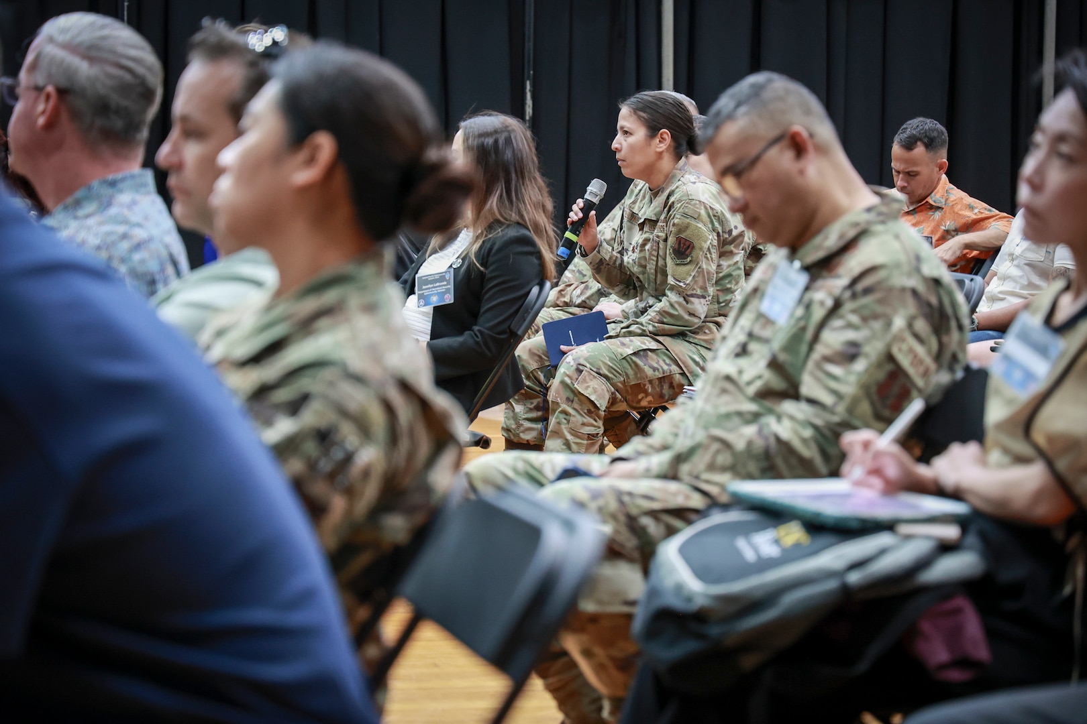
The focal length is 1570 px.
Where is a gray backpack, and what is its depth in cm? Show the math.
Position in the image: (769, 590)
Edge pixels: (633, 625), (972, 547)
Size in the image = √((972 − 633)² + (625 − 547)²) = 348 px
Physical size ≈ 43.1 cm
Depth = focal length × physical size ÷ size in the image = 1570 × 43.1 ÷ 348 = 194.4 cm
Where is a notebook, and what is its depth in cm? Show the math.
Position in the image: (843, 501)
Edge pixels: (729, 491), (967, 513)
Size in the image = √((967 − 729)² + (513 − 491)²) = 239 px
Physical size ≈ 30.6 cm
Depth = focal length × physical size ÷ size in the image = 1570 × 30.6 ÷ 239 = 201.0 cm
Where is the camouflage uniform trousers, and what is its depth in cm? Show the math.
Position in the image: (587, 390)
Edge pixels: (502, 420), (676, 362)
Size in the image = √((676 − 502)² + (420 − 362)²) = 183 px
Physical size ≈ 45.6 cm
Depth = focal length × physical size ÷ size in the image = 1570 × 45.6 ÷ 183 = 391.2 cm
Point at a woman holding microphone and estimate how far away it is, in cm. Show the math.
Position in the image: (646, 283)
Edge pixels: (580, 450), (692, 117)
Size in the image = √((692 − 580)² + (450 − 117)²) = 351 px
Physical size ≈ 87.6 cm
Depth = focal length × physical size ÷ size in the image = 1570 × 87.6 ÷ 351 = 391.8 cm
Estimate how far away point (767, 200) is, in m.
2.333
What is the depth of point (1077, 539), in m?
1.914
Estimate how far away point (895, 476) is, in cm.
203.0
